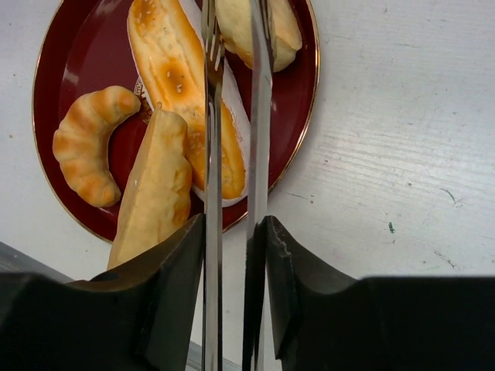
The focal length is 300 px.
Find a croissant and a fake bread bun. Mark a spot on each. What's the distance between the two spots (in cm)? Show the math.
Croissant: at (81, 137), depth ≈ 28.4 cm
Fake bread bun: at (165, 42), depth ≈ 24.1 cm
Gap in the image plane ≈ 11.4 cm
Depth gap = 28.4 - 24.1 = 4.3 cm
Distance = sqrt(gap in the image plane^2 + depth gap^2) = sqrt(11.4^2 + 4.3^2) = 12.2 cm
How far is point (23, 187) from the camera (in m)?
0.36
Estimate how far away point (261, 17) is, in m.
0.17
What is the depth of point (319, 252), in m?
0.24
